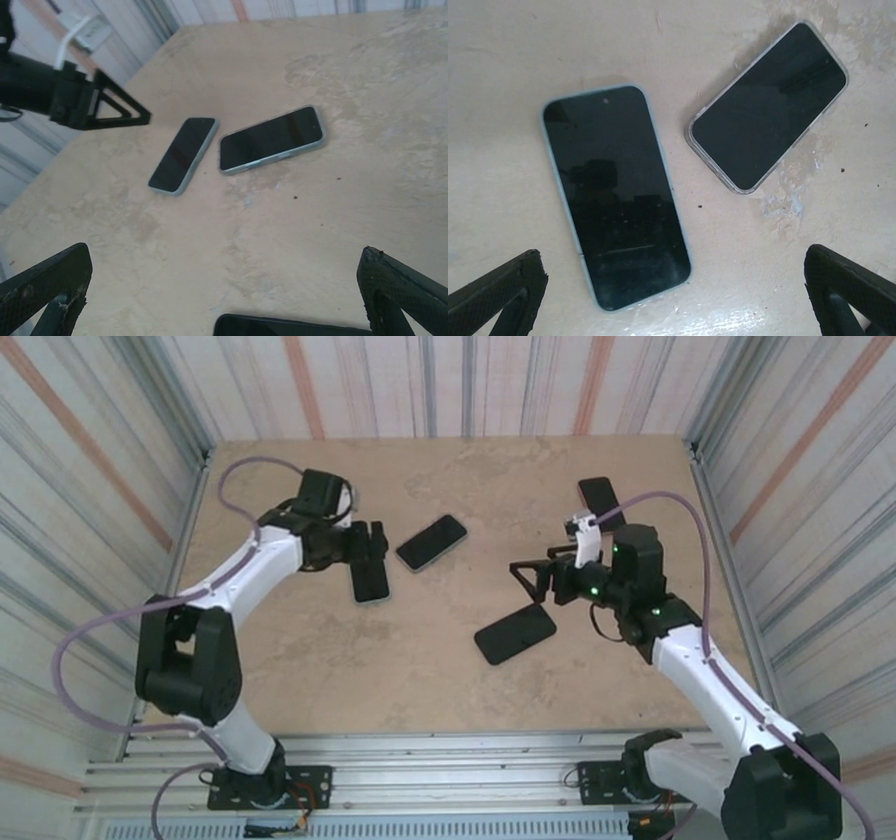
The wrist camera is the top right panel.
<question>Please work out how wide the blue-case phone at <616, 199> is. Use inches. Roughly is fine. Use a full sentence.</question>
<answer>A gripper closing on the blue-case phone at <616, 199> needs an opening of about 3 inches.</answer>
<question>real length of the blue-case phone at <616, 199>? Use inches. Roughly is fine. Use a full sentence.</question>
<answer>The maximum extent of the blue-case phone at <616, 199> is roughly 6 inches.</answer>
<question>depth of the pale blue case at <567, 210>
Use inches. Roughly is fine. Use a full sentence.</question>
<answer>As far as I can tell, the pale blue case at <567, 210> is 7 inches from the camera.</answer>
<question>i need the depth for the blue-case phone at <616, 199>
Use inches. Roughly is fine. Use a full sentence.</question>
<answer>From the viewpoint of this photo, the blue-case phone at <616, 199> is 7 inches away.</answer>
